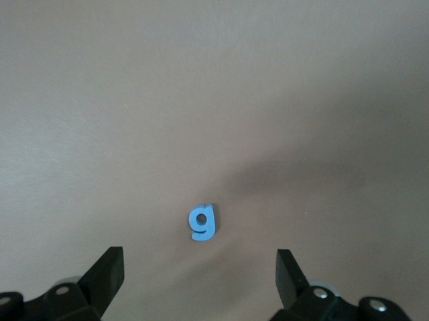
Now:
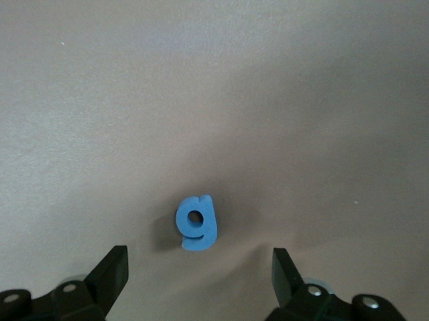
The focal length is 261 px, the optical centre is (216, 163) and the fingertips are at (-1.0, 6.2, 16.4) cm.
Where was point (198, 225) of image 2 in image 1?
[203, 224]
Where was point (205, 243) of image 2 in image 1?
[207, 235]
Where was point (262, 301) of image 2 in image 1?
[242, 280]
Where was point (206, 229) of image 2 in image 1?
[208, 226]
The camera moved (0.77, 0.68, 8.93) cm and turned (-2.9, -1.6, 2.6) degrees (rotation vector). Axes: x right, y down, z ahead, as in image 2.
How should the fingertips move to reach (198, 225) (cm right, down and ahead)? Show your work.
Same point in image 1: (203, 224)
Lens distortion: small
With the camera's turn undone = (203, 224) rotated by (2.9, 1.6, -2.6) degrees = (213, 211)
Parallax in x = 213 − 198 = 15 px
Pixels from centre = 213 − 216 = -3 px
Depth = (focal length × move right − pixels from centre × move ahead) / parallax = (261 × 0.77 − (-3) × 8.93) / 15 = (200.97 − (-26.79)) / 15 = 227.76 / 15 = 15.2 cm
Right of the camera = (x − centre x) × depth / focal length = (198 − 216) × 15.2 / 261 = -1.0 cm
Down from the camera = (y − centre y) × depth / focal length = (225 − 163) × 15.2 / 261 = 3.6 cm
From the fingertips = (right, down, depth) − fingertips = (-1.0, 3.6, 15.2) − (-1.0, 6.2, 16.4) = (0.0, -2.6, -1.2) cm
Between the fingers? no
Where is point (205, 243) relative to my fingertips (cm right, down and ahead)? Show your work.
Same point in image 1: (207, 235)
Lens distortion: small
With the camera's turn undone = (207, 235) rotated by (2.9, 1.6, -2.6) degrees = (217, 221)
Parallax in y = 221 − 243 = -22 px
Pixels from centre = 221 − 163 = 58 px
Depth = (focal length × move down − pixels from centre × move ahead) / parallax = (261 × 0.68 − 58 × 8.93) / (-22) = (177.48 − 517.94) / (-22) = -340.46 / (-22) = 15.5 cm
Right of the camera = (x − centre x) × depth / focal length = (205 − 216) × 15.5 / 261 = -0.7 cm
Down from the camera = (y − centre y) × depth / focal length = (243 − 163) × 15.5 / 261 = 4.8 cm
From the fingertips = (right, down, depth) − fingertips = (-0.7, 4.8, 15.5) − (-1.0, 6.2, 16.4) = (0.3, -1.4, -0.9) cm
Between the fingers? maybe
